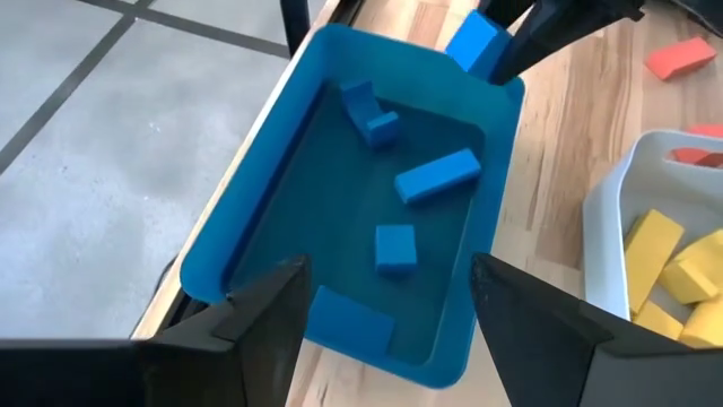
The blue bin at <310, 197> is how far from the camera, in mm? Leave out the unit.
325
The yellow block at <653, 236> is how far from the camera, in mm? Leave out the unit.
294
The blue block at <455, 169> is how far from the camera, in mm? Leave out the unit.
320
The white bin at <651, 182> is how far from the camera, in mm? Leave out the unit.
306
From this photo, how wide is the blue block at <455, 169>, in mm? Leave out the unit.
25
Determine the length of the blue block at <455, 169>. In mm, please. Leave out the unit.
77
Kindly provide the distance between the blue bin at <310, 197> and the white bin at <651, 182>. In mm, please. Leave out the unit.
291
